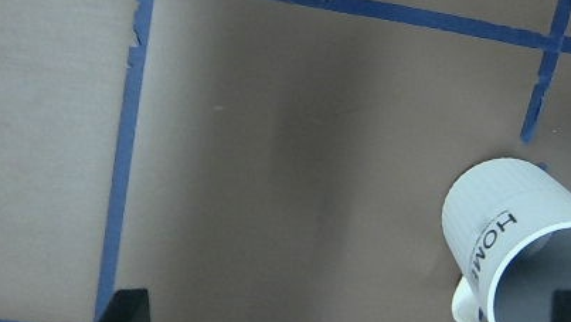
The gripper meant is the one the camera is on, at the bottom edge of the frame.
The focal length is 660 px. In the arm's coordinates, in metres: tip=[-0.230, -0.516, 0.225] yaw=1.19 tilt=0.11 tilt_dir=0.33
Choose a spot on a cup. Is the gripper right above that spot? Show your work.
Cup: pixel (524, 241)
Spot straight below the gripper: (290, 92)
Offset right in the picture ~ 0.107 m
Offset up in the picture ~ -0.057 m
Picture right, in the arm's axes = (cos(yaw), sin(yaw)) = (cos(1.19), sin(1.19)) = (0.372, 0.928)
Picture up, in the arm's axes = (-sin(yaw), cos(yaw)) = (-0.928, 0.372)
Move = offset right * picture right + offset up * picture up = 0.107 * (0.372, 0.928) + (-0.057) * (-0.928, 0.372) = (0.093, 0.078) m
Goal = tip + move = (-0.230, -0.516) + (0.093, 0.078) = (-0.137, -0.438) m
Distance to move = sqrt(0.093**2 + 0.078**2) = 0.121 m
Lined up (within 0.02 m)? 0.121 >= 0.02, so no
